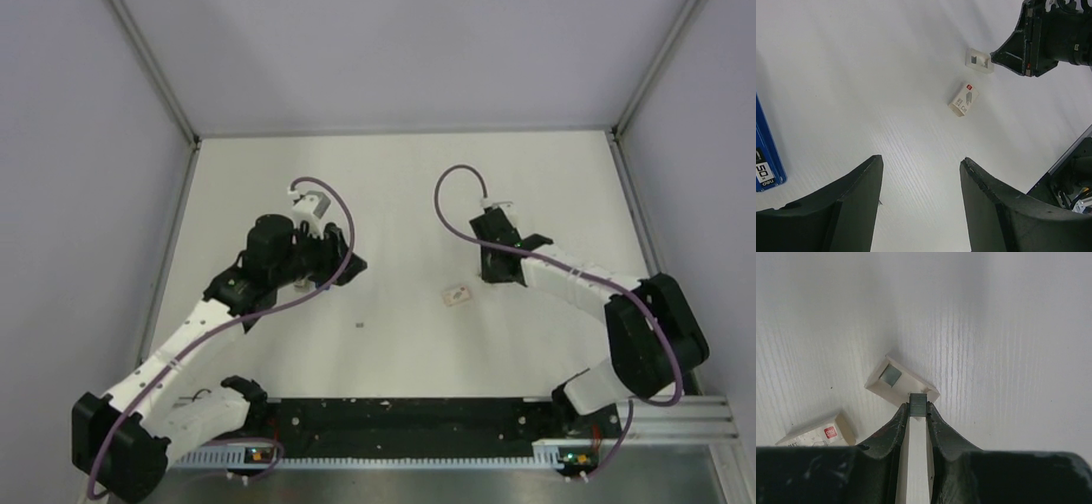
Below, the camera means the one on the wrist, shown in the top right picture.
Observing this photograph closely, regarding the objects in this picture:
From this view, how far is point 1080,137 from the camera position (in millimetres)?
554

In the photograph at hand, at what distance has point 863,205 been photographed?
102mm

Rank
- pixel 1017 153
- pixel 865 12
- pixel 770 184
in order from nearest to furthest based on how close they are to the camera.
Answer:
1. pixel 770 184
2. pixel 865 12
3. pixel 1017 153

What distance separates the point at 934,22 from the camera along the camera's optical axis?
1.320 feet

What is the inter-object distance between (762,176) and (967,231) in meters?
0.293

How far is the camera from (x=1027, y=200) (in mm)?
82

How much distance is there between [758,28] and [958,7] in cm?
32.2

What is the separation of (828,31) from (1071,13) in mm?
307

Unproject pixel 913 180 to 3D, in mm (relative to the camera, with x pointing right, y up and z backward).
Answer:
(-15, -79, -336)

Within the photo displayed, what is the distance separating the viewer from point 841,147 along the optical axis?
29.7 cm

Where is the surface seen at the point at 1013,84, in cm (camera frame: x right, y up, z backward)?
(17.8, 8.3, -47.1)

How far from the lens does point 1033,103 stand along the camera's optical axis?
0.491 m

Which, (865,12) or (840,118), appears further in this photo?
(865,12)

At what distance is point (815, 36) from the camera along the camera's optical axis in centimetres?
30.6

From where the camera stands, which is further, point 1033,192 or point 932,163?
point 1033,192

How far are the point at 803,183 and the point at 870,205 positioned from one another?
19.4cm

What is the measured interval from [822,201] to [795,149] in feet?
0.751

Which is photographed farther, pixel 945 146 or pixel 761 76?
pixel 945 146

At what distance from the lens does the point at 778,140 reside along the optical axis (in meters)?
0.266

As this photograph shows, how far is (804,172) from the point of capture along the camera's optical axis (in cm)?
27.3

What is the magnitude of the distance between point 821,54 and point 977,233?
294 mm

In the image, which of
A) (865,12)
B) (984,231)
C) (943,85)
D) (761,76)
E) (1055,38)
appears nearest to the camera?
(984,231)

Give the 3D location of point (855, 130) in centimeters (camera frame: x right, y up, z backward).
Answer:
(-9.1, -0.7, -30.9)
